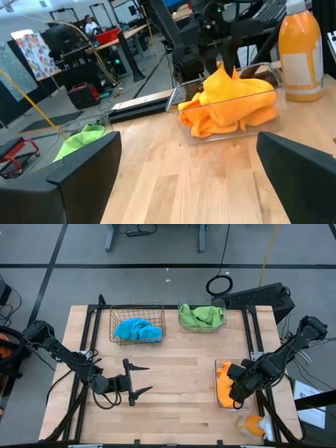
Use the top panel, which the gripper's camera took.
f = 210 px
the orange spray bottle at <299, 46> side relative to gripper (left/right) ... right
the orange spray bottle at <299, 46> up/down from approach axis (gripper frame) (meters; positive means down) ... -0.025
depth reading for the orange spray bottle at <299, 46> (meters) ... 0.434
